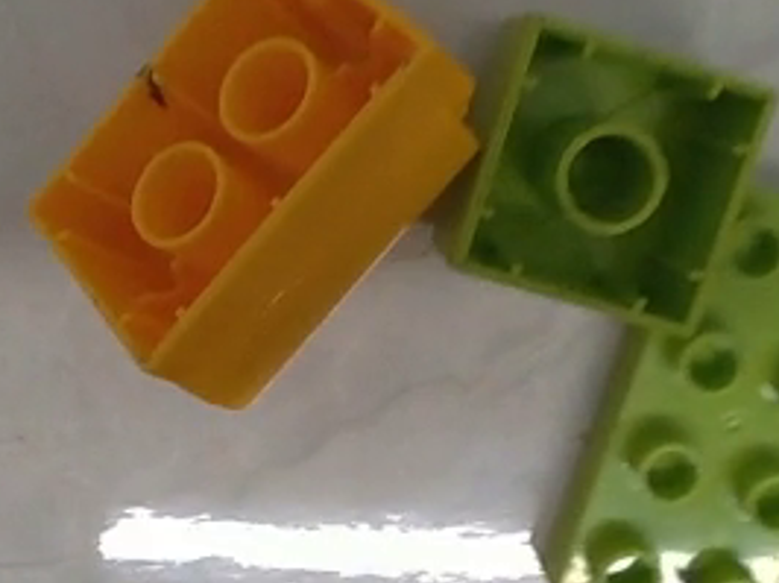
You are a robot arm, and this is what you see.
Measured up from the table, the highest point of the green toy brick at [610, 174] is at 2.4 centimeters.
